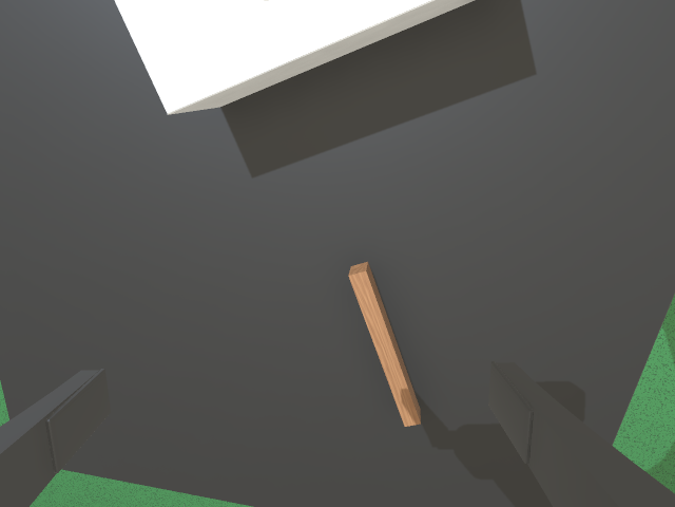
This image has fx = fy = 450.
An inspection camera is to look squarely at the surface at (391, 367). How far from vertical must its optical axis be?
0°
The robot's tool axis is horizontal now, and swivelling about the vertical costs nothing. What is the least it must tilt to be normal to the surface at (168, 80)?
90°
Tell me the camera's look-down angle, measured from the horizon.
67°
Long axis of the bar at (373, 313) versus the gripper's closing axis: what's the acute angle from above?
71°
